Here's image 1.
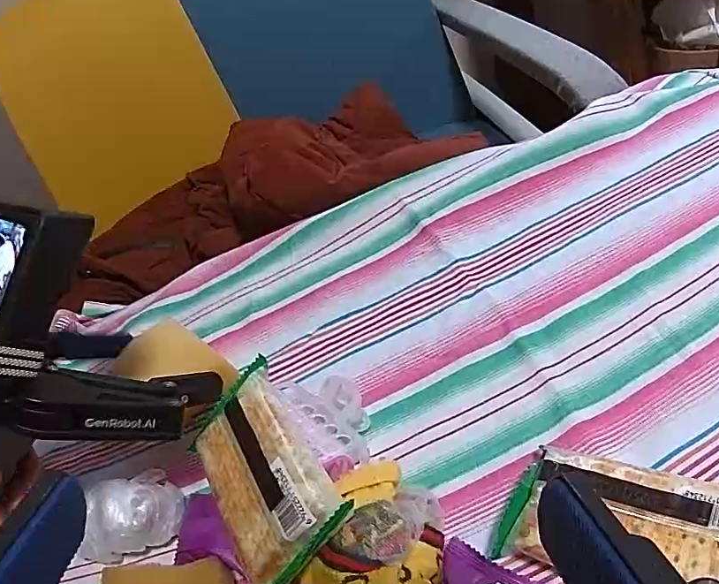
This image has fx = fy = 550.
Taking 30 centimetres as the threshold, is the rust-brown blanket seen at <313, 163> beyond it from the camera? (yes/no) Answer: yes
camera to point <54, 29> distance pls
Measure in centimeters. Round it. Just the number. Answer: 76
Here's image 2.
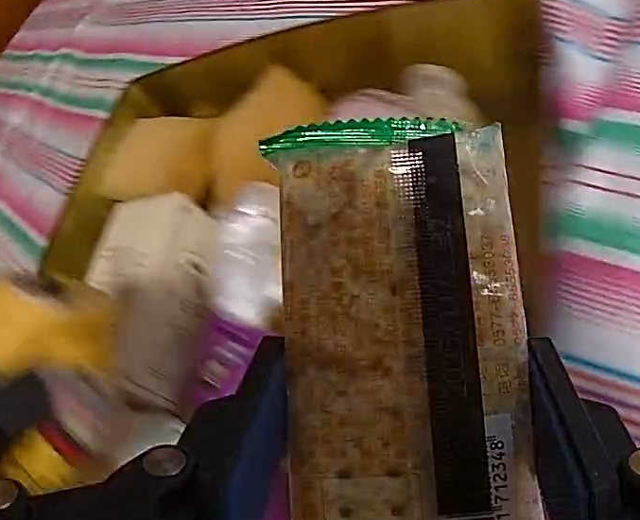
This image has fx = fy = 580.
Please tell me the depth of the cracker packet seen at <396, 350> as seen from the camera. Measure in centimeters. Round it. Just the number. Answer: 11
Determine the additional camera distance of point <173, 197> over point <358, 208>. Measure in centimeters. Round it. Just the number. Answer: 16
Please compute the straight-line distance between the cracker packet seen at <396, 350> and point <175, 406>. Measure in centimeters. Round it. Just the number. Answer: 17
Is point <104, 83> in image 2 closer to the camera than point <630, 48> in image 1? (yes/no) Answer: yes
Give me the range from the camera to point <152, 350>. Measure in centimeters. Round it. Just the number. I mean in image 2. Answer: 25
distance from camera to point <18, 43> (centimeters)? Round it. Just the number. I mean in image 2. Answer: 75
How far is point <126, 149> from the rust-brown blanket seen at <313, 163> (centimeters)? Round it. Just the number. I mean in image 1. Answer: 56
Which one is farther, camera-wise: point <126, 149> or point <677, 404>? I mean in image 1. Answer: point <126, 149>
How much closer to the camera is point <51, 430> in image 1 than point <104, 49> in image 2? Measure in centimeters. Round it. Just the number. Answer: 34
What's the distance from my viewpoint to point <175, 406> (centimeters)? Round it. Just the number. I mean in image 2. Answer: 25
